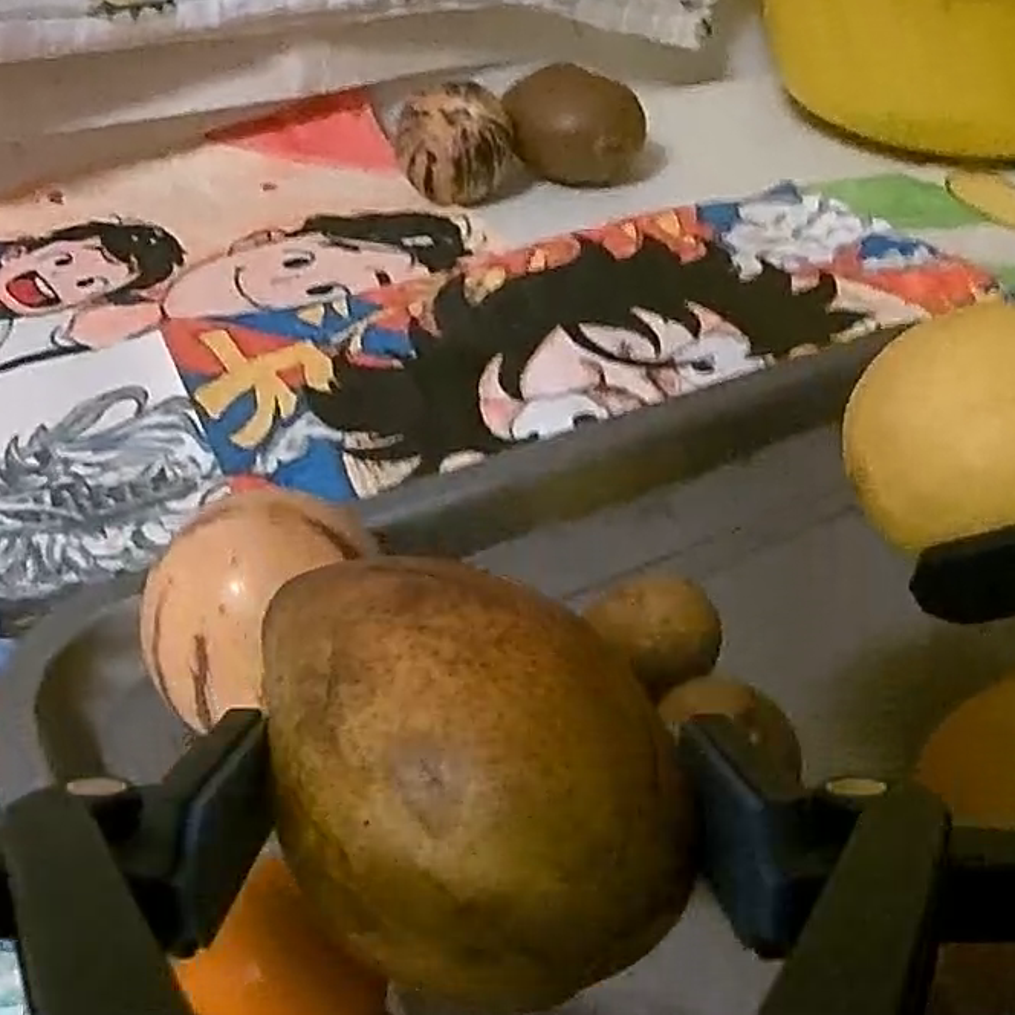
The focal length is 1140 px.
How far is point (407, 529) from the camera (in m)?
0.27
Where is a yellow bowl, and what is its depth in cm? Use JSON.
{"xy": [943, 66], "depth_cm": 43.3}
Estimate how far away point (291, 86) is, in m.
0.48
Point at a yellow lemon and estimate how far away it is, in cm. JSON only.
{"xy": [986, 418], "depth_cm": 19.4}
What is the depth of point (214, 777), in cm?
12.1
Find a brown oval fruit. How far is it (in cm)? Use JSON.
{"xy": [485, 812], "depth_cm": 12.0}
